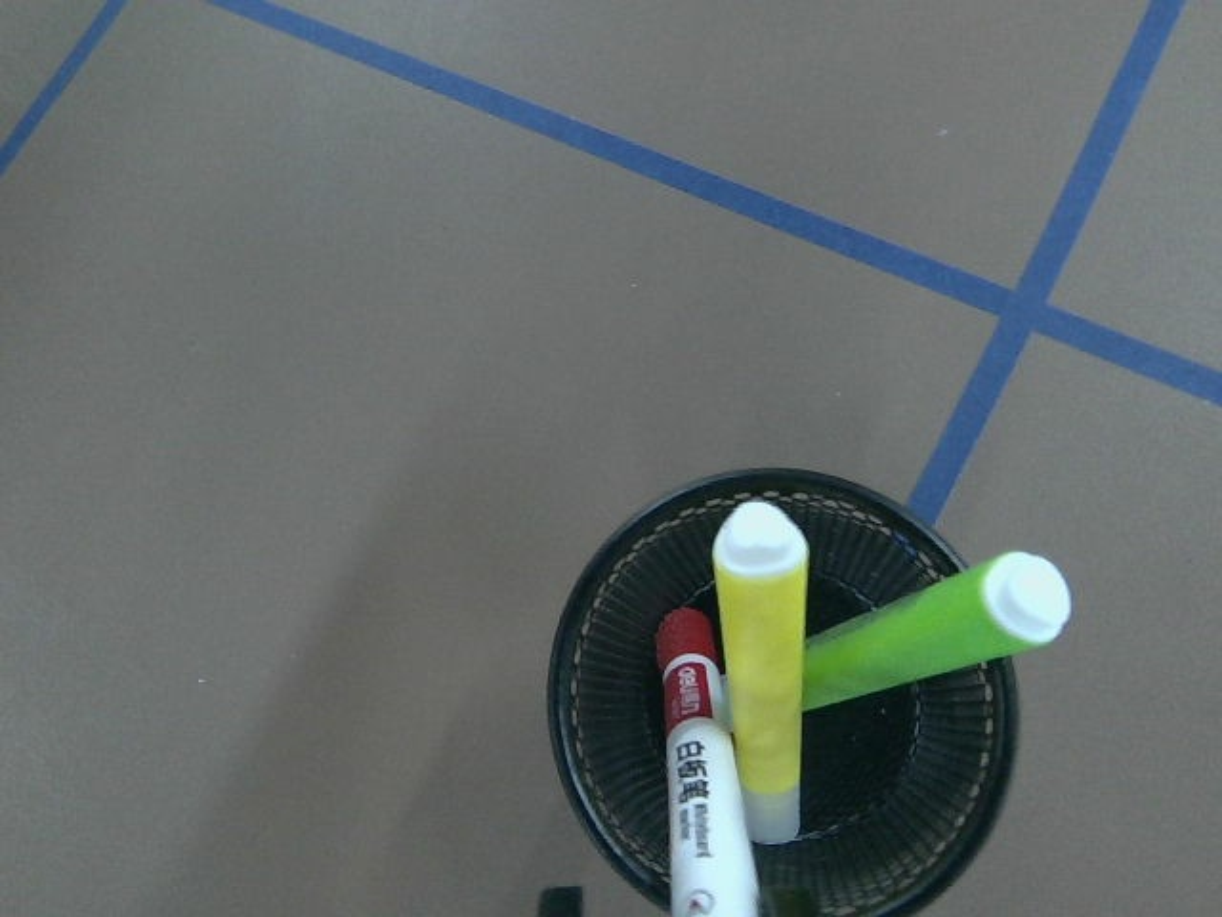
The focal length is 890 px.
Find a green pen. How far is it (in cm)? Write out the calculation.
Pixel: (1003, 606)
Edge pixels: (917, 593), (943, 671)
Apparent size = sqrt((943 - 917)**2 + (671 - 593)**2) = 82 px
Physical size ~ 1.4 cm
Depth = focal length * physical size / apparent size = 890 * 1.4 / 82 = 15.2 cm
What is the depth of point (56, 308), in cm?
35.5
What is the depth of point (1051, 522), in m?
0.261
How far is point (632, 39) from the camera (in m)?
0.333
